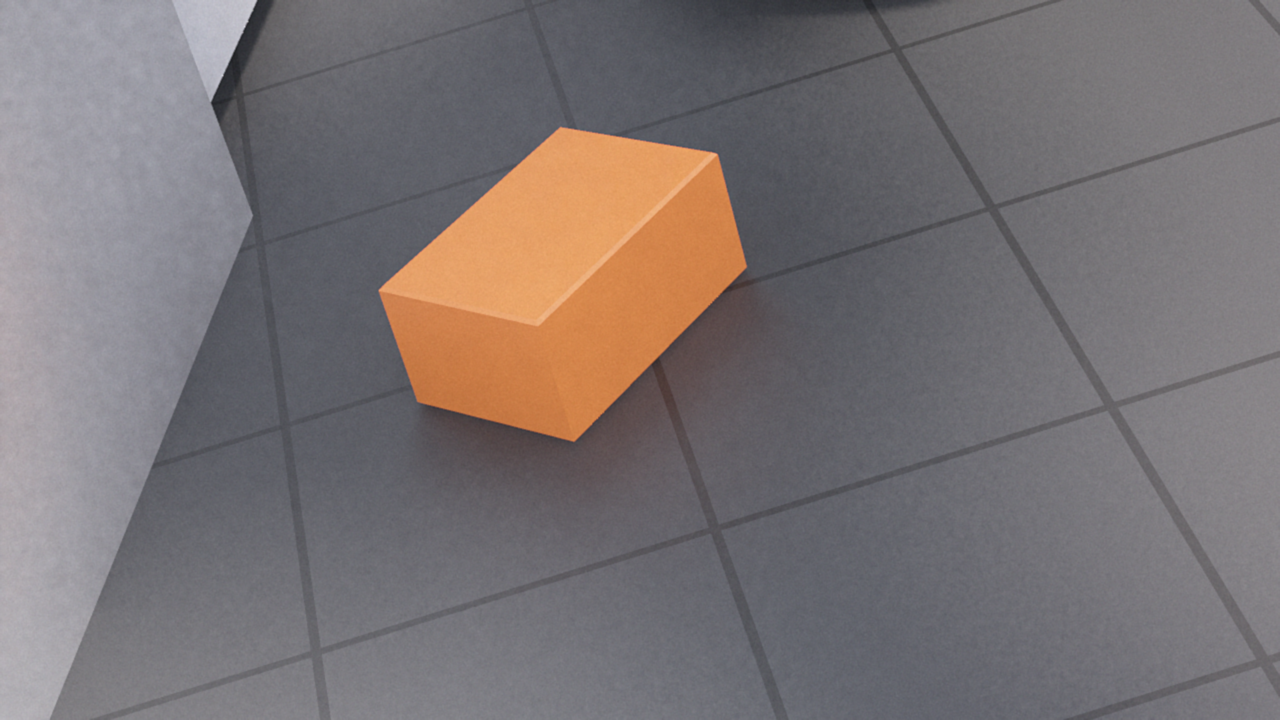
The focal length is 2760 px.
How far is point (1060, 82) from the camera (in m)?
0.459
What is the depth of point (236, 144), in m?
0.510
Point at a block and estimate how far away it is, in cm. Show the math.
Pixel: (565, 281)
Edges: (432, 404), (714, 153)
Apparent span = sqrt((714 - 432)^2 + (404 - 153)^2) = 378 px
Real span ≈ 5.8 cm
Distance from the camera = focal length * real span / apparent span = 2760 * 5.8 / 378 = 42.3 cm
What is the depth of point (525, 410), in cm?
41.0
